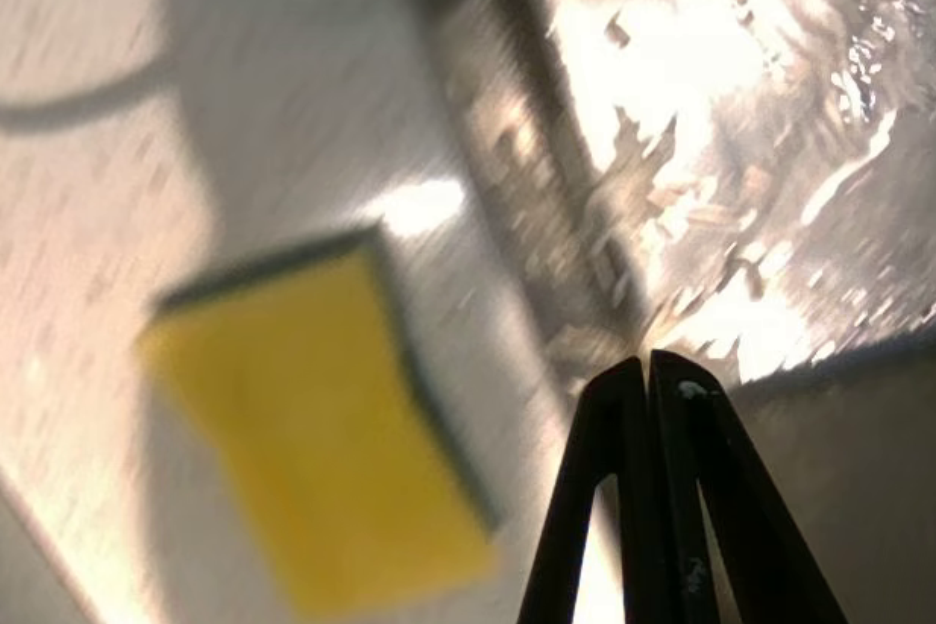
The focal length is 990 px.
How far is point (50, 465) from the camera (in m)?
0.274
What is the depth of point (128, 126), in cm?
23.5
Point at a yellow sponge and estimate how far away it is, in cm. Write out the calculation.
Pixel: (273, 340)
Opposite edges: (249, 267), (382, 605)
Span in the image = sqrt((382 - 249)**2 + (605 - 267)**2) = 363 px
Physical span ~ 9.6 cm
Distance from the camera = focal length * physical span / span in the image = 990 * 9.6 / 363 = 26.2 cm
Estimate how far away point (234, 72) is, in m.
0.230
